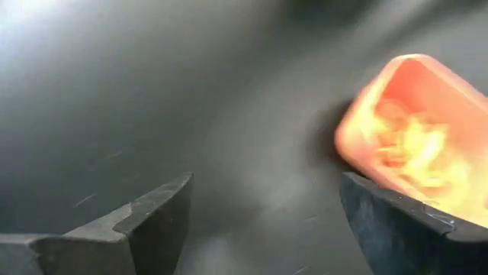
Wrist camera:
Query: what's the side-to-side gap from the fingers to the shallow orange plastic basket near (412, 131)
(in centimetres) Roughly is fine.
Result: Right by 15 cm
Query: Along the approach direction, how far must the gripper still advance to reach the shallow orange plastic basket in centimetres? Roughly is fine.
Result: 13 cm
